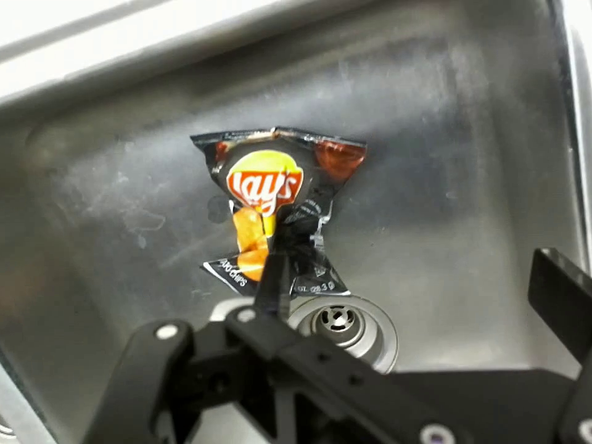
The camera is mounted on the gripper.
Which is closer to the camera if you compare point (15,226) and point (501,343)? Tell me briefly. Out of point (15,226) and point (501,343), closest to the camera is point (15,226).
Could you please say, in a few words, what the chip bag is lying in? A metal sink
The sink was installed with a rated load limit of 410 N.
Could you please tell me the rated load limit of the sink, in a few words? 410 N
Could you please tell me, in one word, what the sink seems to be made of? Metal
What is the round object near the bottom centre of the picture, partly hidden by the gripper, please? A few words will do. A sink drain
